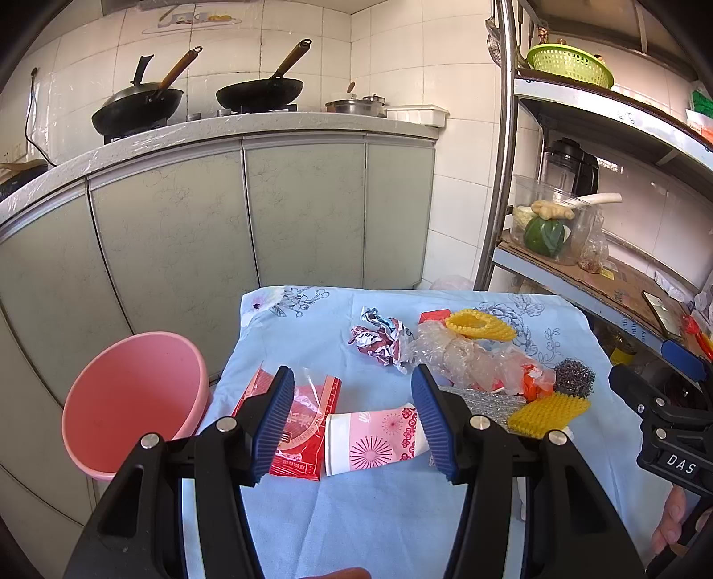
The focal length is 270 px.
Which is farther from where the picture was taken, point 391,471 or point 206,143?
point 206,143

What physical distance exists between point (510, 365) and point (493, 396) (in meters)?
0.042

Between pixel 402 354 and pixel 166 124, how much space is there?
88.7 cm

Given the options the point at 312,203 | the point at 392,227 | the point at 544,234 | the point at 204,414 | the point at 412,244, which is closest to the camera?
the point at 204,414

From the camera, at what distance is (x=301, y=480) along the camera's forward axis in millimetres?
184

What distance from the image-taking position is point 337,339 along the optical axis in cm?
33.1

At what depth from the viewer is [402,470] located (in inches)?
7.67

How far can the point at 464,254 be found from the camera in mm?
1080

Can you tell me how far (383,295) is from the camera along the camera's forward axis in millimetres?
394

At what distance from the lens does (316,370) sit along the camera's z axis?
0.946 feet

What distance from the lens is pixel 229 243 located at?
647 mm

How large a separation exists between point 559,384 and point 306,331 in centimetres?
30.9

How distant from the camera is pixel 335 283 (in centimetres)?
95.4

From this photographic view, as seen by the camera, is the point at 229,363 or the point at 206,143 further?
the point at 206,143

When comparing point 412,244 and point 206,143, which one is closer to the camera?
point 206,143

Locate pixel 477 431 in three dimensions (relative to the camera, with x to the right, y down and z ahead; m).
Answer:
(0.037, 0.040, 0.071)

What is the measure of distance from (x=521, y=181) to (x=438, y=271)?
0.760 m

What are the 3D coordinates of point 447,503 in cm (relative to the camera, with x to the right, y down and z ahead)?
(7.3, 16.0, 16.6)

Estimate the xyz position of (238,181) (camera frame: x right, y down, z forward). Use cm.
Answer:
(-28.9, -29.6, 58.7)

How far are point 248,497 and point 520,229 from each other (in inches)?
26.18

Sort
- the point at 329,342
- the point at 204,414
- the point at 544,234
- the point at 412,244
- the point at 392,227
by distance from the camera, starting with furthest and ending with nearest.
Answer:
the point at 412,244
the point at 392,227
the point at 544,234
the point at 329,342
the point at 204,414

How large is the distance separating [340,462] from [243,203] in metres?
0.636

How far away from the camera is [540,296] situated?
1.295ft
